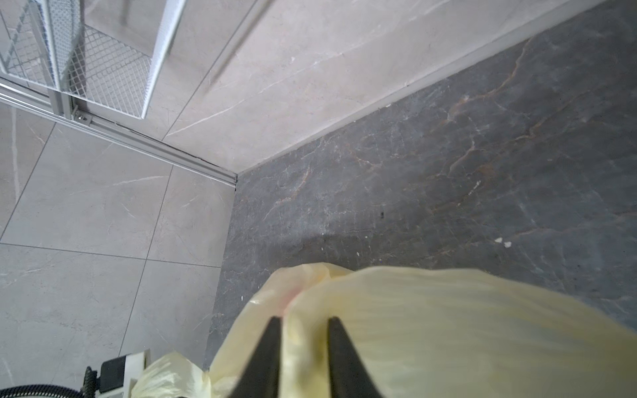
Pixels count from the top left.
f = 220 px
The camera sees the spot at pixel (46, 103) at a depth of 49.7 centimetres.
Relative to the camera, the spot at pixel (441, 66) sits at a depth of 31.3 centimetres.
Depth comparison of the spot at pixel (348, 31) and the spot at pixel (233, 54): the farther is the spot at pixel (233, 54).
